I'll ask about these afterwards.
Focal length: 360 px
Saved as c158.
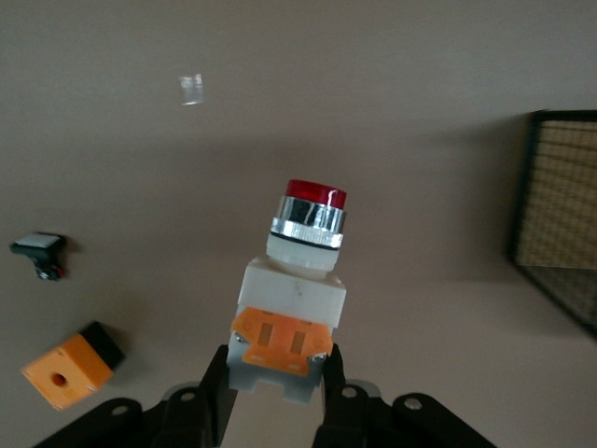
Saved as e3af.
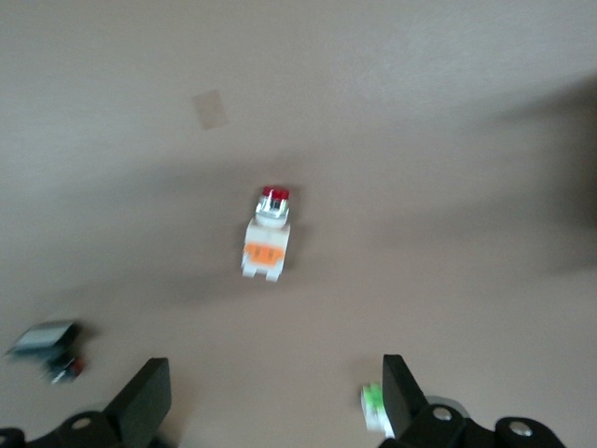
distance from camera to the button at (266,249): 32cm.
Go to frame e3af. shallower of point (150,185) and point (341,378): Point (150,185).
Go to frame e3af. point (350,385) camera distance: 40cm.
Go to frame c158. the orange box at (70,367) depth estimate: 45cm.
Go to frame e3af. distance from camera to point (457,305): 36cm.
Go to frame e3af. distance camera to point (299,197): 33cm.
